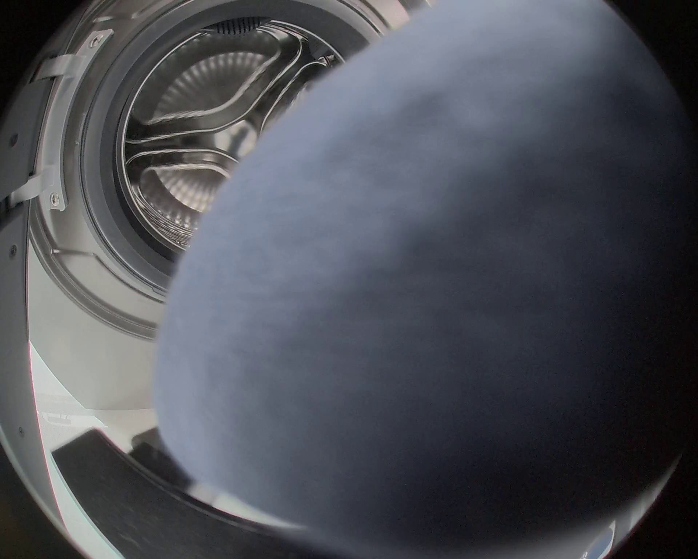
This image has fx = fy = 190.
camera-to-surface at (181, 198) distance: 11.2 inches
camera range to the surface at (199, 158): 10.6 inches
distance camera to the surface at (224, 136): 10.5 inches
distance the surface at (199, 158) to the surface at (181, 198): 3.4 inches
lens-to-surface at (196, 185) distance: 11.7 inches
